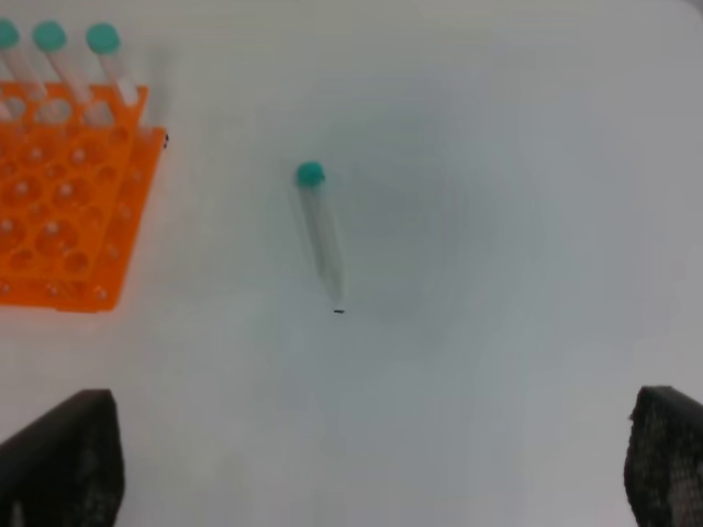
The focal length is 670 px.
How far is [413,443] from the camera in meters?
0.427

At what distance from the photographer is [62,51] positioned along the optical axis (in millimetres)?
451

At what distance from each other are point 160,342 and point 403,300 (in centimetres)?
17.1

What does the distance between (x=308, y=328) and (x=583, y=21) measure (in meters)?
0.392

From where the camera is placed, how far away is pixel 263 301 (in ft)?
1.561

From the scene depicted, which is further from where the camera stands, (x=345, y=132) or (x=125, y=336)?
(x=345, y=132)

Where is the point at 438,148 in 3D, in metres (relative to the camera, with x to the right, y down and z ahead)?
(0.069, -0.094, 0.544)

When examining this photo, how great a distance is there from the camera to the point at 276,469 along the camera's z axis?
419 mm

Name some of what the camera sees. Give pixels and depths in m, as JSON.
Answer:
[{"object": "rack", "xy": [60, 210], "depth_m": 0.456}]

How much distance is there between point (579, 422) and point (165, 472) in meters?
0.264

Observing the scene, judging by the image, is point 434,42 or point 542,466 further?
point 434,42

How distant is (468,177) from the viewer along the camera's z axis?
53.1cm

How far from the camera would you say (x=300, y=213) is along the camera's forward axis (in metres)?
0.513

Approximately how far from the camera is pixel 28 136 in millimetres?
485

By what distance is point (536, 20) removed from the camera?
620 mm

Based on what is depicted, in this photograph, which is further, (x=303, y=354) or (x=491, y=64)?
(x=491, y=64)

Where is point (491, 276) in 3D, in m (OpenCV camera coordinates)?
(0.100, 0.008, 0.486)

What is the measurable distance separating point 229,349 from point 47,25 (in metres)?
0.246
